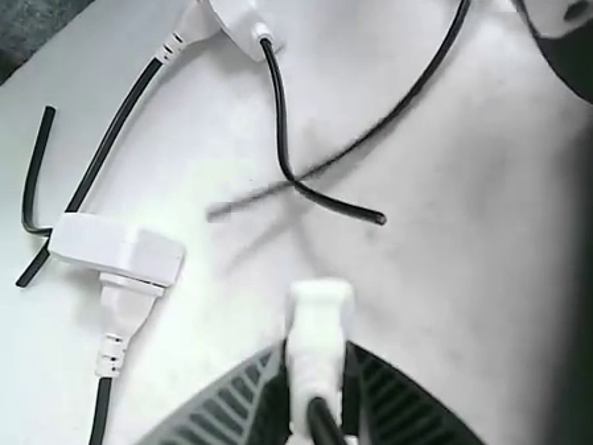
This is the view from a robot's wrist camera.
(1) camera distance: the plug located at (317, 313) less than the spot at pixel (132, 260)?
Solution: Yes
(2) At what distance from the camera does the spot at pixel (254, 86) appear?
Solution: It's roughly 9.9 inches from the lens.
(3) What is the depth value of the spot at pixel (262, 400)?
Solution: I'd estimate 4.3 inches.
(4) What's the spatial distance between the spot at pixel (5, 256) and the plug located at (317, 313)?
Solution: 8.7 inches or so.
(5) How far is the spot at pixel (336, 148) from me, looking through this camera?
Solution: Roughly 8.7 inches from the viewpoint.
